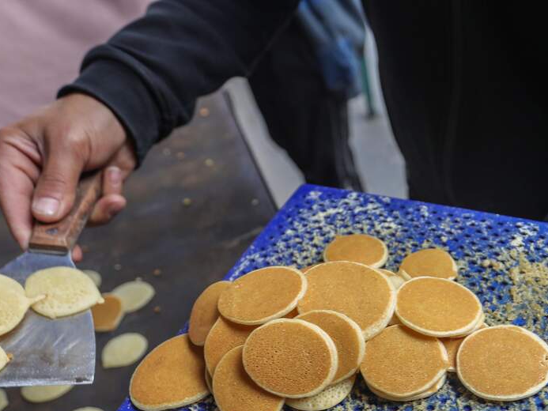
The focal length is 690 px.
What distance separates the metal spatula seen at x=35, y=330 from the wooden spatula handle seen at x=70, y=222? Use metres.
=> 0.111 metres
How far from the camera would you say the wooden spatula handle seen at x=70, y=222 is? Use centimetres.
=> It's roughly 61.1 centimetres from the lens.
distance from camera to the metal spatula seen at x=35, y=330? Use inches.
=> 21.5 inches, roughly.
